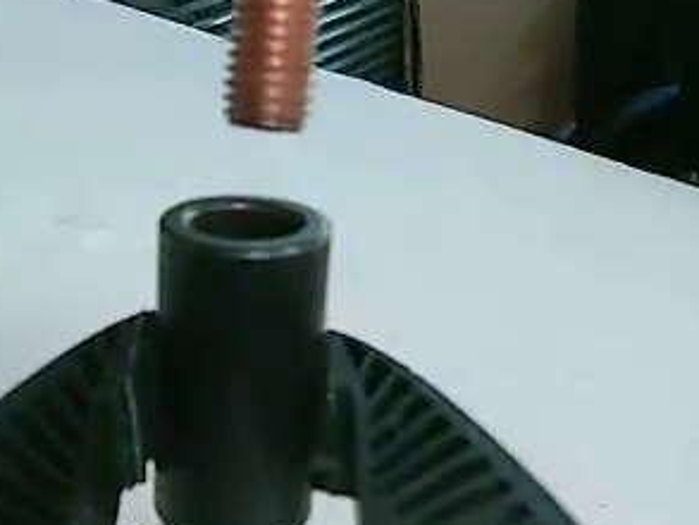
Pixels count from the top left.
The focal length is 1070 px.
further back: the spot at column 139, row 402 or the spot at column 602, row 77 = the spot at column 602, row 77
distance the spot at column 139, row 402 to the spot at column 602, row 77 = 142.9cm
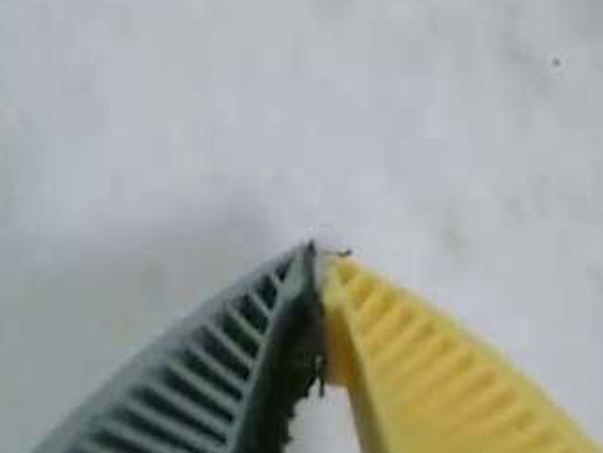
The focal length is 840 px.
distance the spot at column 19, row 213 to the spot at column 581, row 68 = 9.9cm
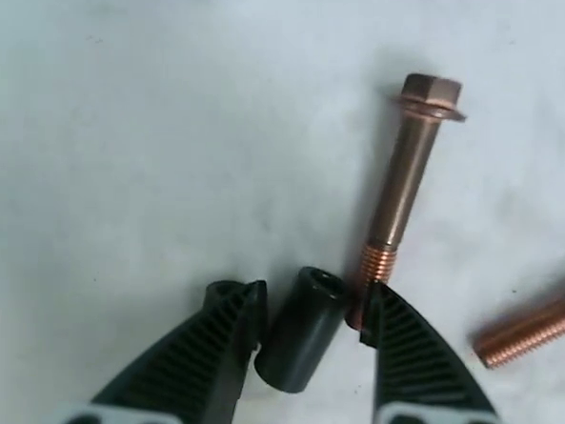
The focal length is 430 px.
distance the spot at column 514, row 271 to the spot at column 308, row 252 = 5.8cm
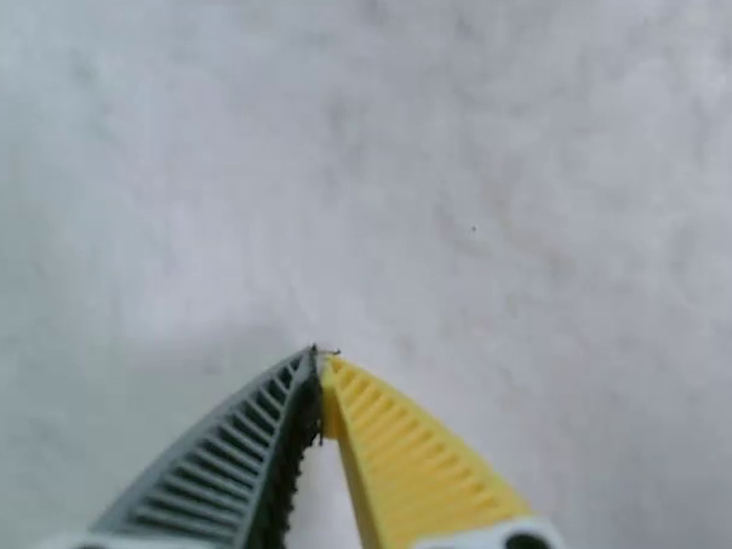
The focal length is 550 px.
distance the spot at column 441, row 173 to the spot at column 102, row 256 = 9.3cm
